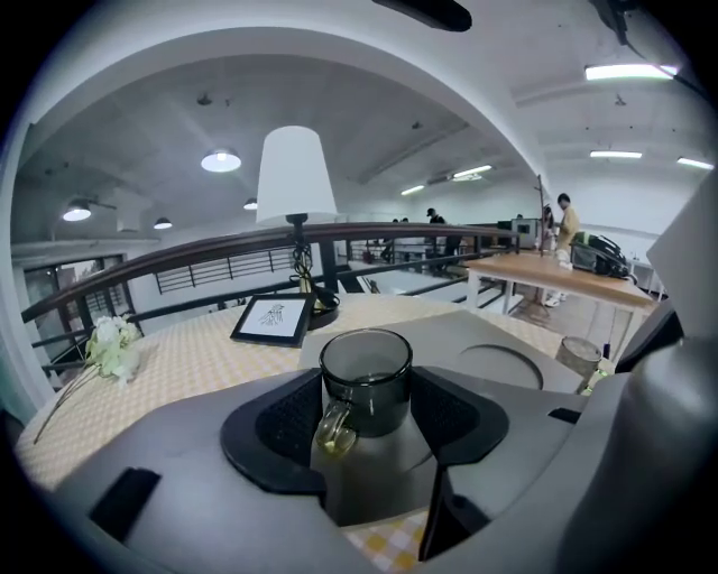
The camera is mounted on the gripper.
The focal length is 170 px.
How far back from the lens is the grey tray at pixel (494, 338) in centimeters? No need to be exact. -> Close to 16 cm.
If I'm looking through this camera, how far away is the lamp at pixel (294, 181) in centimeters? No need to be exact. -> That's 24 cm.
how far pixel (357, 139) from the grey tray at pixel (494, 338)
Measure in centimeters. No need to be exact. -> Roughly 448 cm.
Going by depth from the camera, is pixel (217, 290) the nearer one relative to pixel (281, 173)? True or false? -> False.
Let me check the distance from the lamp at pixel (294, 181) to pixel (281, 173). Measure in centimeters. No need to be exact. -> About 3 cm.
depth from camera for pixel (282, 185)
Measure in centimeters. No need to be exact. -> 23 cm from the camera.
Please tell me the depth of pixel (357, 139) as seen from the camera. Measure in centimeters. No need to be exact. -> Maybe 314 cm.
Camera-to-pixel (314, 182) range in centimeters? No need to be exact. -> 26 cm.
